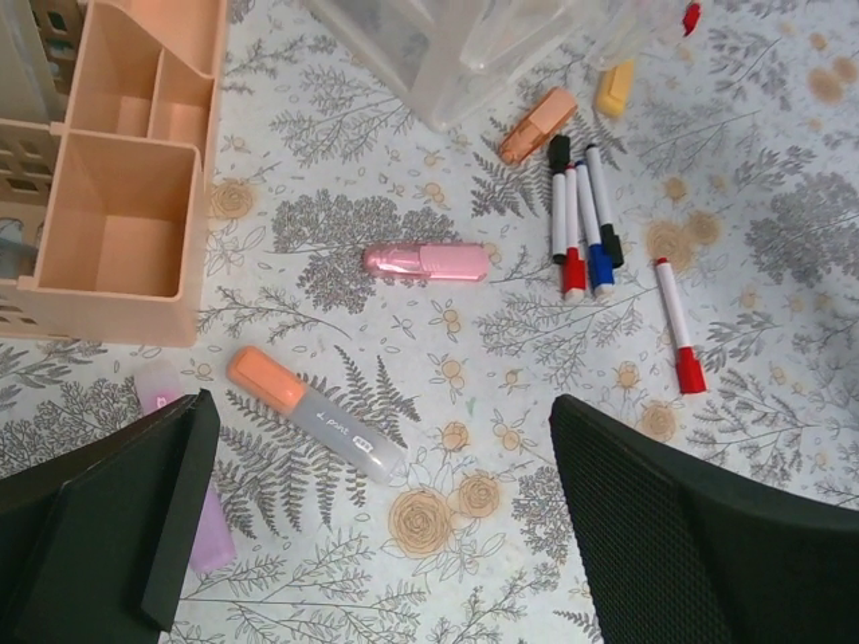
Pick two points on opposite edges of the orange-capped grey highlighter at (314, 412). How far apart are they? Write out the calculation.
Real span ≈ 11.5 cm
Edge pixels: (234, 357), (395, 469)
Span in the image = √((395 − 234)² + (469 − 357)²) = 196 px
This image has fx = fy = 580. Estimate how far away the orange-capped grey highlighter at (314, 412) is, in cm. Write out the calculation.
Distance from the camera = focal length × real span / span in the image = 580 × 11.5 / 196 = 34.0 cm
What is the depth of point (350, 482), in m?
0.35
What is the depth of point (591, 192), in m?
0.45
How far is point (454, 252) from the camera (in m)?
0.39
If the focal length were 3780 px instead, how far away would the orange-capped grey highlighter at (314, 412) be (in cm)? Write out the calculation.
Distance from the camera = focal length × real span / span in the image = 3780 × 11.5 / 196 = 221.8 cm
